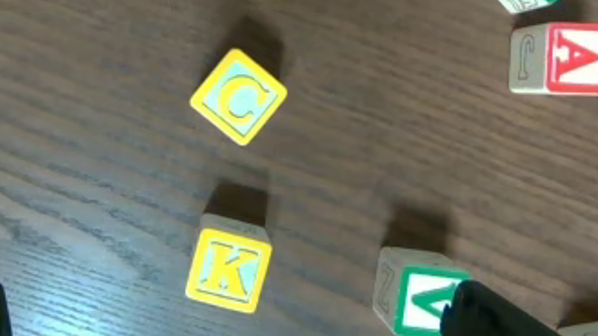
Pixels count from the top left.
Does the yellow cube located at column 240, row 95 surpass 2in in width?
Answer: No
